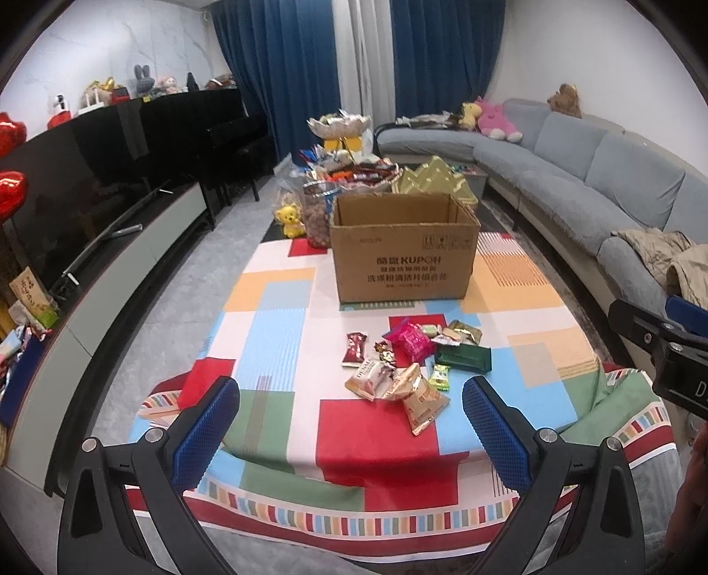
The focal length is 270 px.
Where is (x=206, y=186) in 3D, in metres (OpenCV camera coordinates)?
(-1.047, -0.827, 1.655)

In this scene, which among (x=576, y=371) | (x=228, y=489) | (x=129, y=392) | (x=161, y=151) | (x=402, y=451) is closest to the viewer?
(x=228, y=489)

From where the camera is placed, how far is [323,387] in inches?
14.52

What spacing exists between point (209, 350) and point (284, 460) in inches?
9.57

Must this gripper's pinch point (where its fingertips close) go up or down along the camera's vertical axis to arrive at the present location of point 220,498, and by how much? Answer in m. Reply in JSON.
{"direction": "down", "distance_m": 0.168}

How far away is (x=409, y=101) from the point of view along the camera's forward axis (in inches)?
85.96

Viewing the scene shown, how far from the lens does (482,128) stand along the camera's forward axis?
194.6cm

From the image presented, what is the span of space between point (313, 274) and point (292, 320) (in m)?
0.134

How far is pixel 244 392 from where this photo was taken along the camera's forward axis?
0.368 m

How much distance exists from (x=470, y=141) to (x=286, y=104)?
5.915ft

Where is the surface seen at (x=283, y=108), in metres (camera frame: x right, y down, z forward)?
(-0.677, -1.943, 2.185)

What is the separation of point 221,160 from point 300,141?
1006mm

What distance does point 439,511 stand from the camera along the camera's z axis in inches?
10.65

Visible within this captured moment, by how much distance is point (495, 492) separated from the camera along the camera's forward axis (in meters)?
0.265

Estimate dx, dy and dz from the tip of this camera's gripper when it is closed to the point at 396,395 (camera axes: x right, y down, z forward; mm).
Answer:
(56, 81, 187)

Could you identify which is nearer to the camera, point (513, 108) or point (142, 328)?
point (142, 328)

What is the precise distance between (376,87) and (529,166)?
5.888 ft

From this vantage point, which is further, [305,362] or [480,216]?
[480,216]

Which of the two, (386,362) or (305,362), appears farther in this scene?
(305,362)

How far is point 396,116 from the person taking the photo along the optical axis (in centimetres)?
230.5

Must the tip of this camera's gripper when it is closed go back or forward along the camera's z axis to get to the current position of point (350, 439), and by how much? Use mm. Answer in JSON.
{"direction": "forward", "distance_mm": 178}

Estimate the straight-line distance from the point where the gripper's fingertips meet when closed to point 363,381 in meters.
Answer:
0.224

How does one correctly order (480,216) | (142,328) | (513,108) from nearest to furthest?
(480,216) → (142,328) → (513,108)

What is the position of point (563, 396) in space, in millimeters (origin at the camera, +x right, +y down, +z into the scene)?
(324, 146, 301)

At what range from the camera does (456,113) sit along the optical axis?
2034 mm

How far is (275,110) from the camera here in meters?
2.180

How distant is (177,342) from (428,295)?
1055mm
